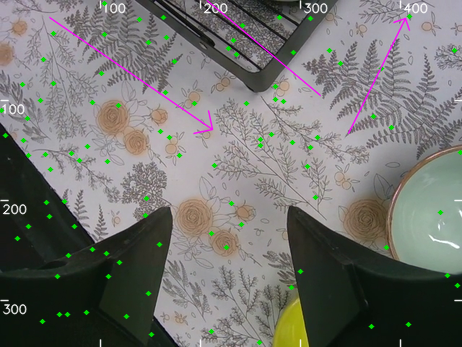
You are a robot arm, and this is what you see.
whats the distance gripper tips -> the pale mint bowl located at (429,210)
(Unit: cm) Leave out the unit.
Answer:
19.2
